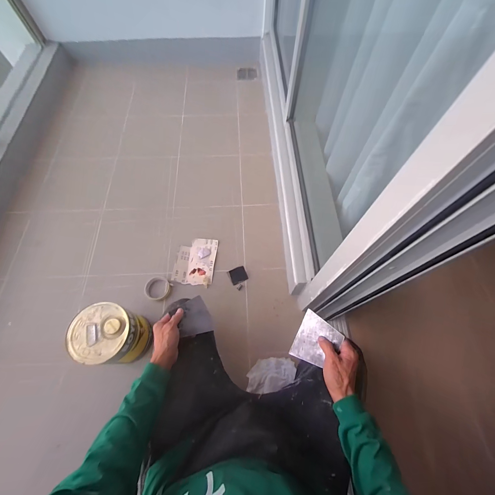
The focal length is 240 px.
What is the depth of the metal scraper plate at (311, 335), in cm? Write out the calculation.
Opposite edges: (326, 321), (308, 363)
Actual span: about 9.7 cm
Span in the image = sqrt((326 - 308)^2 + (363 - 321)^2) = 46 px
Distance = focal length * actual span / span in the image = 240 * 9.7 / 46 = 50.6 cm
